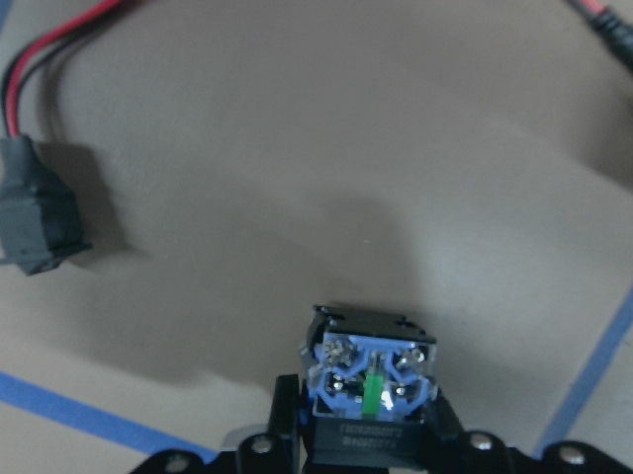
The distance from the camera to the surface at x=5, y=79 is 13.6 cm.
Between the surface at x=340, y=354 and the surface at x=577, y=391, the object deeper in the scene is the surface at x=577, y=391.
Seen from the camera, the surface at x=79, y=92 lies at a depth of 14.0 cm.
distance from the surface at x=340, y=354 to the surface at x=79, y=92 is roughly 11.2 cm
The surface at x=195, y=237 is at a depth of 15.2 cm.
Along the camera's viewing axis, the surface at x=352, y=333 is 13.1 cm out.
